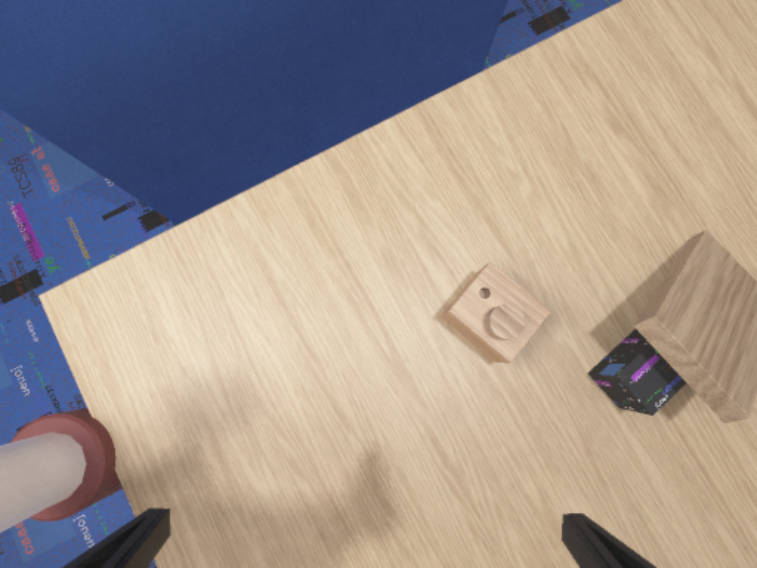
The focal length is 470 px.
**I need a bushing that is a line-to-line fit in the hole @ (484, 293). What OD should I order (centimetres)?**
1.0

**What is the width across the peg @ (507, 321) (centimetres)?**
2.8

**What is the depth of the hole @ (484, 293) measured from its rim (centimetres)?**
1.5

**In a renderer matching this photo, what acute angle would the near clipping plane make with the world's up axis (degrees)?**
81

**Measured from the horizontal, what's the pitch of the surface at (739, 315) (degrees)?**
30

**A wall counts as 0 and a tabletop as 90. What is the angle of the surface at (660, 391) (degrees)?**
90

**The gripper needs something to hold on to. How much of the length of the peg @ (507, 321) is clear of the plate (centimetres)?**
1.9

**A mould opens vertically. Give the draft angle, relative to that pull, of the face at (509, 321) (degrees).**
90

